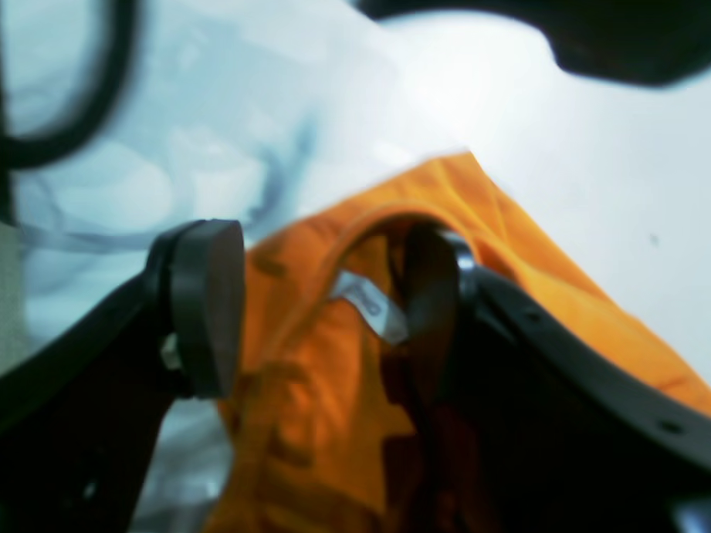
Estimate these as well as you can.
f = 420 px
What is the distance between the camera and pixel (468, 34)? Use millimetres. 230
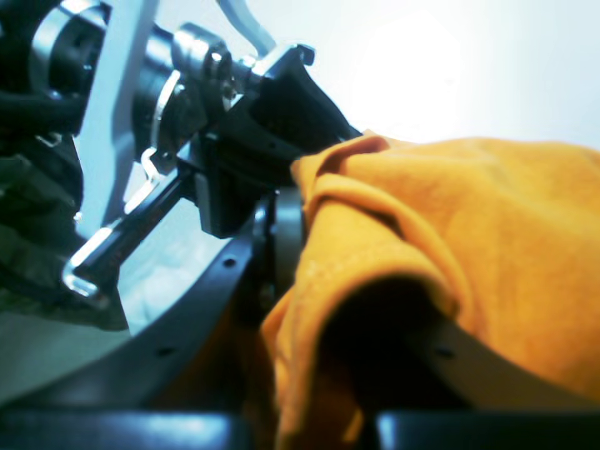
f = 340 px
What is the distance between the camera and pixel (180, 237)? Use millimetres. 256
